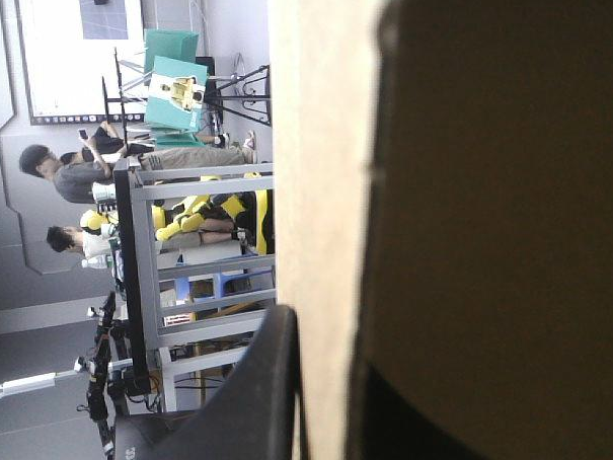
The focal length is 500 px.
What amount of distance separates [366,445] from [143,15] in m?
6.11

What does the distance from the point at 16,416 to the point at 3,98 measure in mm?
3127

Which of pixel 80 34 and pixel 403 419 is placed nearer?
pixel 403 419

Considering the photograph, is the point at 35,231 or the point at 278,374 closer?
the point at 278,374

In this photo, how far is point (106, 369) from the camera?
256.8 cm

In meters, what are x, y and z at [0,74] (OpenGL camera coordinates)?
(-3.123, 1.592, -5.064)

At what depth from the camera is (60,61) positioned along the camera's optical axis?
5263 millimetres

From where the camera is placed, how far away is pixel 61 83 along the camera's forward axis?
5306 mm

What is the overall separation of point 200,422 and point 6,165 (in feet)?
19.96

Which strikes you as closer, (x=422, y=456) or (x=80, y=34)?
(x=422, y=456)

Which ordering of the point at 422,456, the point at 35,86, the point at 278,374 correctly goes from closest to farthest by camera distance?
the point at 422,456, the point at 278,374, the point at 35,86

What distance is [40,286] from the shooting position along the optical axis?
5601mm

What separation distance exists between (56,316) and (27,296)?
1.371 ft

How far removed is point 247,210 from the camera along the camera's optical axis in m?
3.64

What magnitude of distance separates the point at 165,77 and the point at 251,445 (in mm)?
4442

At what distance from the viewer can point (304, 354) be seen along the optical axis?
0.324 feet

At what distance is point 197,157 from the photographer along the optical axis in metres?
4.12

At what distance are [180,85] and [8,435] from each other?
3074 mm

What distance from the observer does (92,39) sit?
17.522 feet

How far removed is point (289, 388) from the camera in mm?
85

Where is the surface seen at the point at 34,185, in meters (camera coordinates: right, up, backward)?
(-2.906, 0.475, -5.356)

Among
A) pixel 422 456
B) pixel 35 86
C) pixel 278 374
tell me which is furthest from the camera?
pixel 35 86

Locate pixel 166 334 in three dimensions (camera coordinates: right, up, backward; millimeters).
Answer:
(-589, -441, -2130)
